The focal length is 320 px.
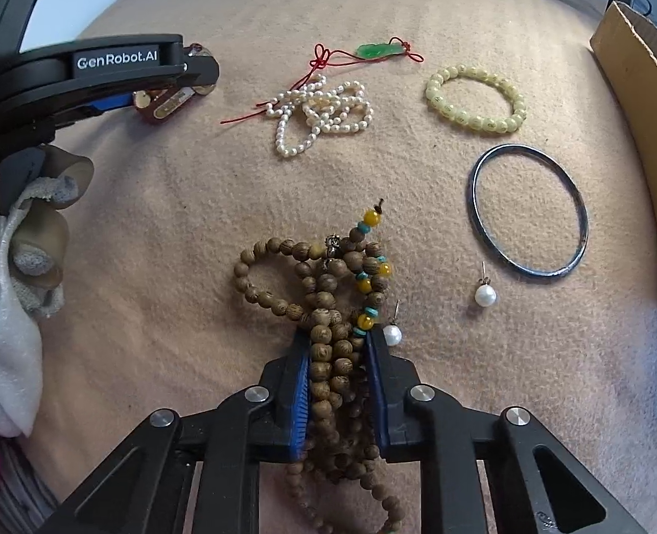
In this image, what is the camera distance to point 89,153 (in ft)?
0.522

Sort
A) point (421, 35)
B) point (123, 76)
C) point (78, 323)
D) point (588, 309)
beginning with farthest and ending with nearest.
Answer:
point (421, 35)
point (78, 323)
point (588, 309)
point (123, 76)

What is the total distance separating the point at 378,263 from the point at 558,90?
0.580 ft

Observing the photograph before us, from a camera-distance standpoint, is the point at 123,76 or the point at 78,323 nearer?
the point at 123,76

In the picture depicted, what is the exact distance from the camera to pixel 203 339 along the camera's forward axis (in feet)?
0.400

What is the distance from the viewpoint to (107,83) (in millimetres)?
69

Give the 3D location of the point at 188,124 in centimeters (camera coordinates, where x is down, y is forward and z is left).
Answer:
(-7.9, 15.2, 8.0)

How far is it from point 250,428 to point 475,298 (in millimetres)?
94

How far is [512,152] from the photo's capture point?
0.130m

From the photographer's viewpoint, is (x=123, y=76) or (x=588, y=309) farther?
(x=588, y=309)

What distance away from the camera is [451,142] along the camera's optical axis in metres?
0.133

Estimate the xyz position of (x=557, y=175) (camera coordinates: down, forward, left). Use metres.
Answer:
(-0.046, 0.124, -0.117)

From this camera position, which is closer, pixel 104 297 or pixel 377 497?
pixel 377 497

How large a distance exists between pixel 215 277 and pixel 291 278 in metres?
0.034

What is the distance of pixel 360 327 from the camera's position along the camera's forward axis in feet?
0.350

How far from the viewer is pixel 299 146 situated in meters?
0.137

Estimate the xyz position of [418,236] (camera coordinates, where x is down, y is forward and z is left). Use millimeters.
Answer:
(-12, 123, -36)

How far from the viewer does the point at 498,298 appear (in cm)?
11.4

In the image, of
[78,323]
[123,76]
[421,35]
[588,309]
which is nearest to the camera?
[123,76]

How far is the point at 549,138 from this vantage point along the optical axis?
0.131 meters

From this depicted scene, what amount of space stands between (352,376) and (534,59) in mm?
232

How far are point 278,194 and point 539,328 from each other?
127 mm

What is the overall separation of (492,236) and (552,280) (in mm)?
35
